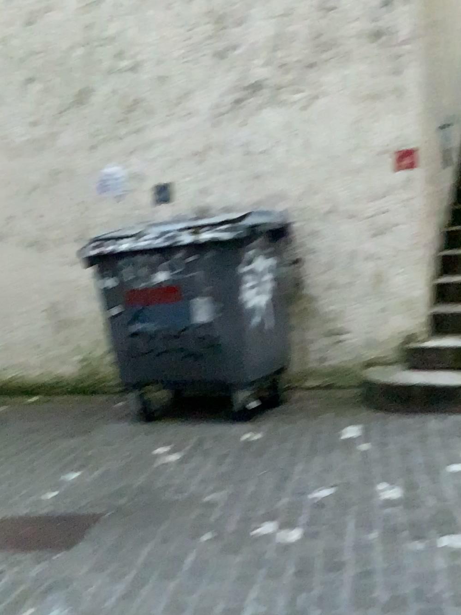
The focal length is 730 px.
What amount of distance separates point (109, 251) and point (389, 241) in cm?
186

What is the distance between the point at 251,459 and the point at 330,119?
7.78ft

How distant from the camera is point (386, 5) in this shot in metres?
4.74

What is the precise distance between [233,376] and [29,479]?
1358mm

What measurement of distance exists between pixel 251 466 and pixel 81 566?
1.13 meters

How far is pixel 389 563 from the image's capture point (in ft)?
8.70

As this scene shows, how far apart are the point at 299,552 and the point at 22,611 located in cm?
104

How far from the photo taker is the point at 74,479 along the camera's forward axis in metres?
3.89

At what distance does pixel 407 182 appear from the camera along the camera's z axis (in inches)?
187

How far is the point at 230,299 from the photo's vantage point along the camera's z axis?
4483 mm

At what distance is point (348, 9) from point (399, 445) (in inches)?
113

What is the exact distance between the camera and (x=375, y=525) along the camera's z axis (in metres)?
2.95

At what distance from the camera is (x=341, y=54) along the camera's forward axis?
487 centimetres

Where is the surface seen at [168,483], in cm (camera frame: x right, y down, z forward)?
(-31, 89, 369)

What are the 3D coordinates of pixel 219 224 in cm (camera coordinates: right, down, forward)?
(-7, -54, 475)

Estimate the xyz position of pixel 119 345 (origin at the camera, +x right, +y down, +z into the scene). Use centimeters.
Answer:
(-75, 26, 500)

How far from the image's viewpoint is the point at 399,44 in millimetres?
4694

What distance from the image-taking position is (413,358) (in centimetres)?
461
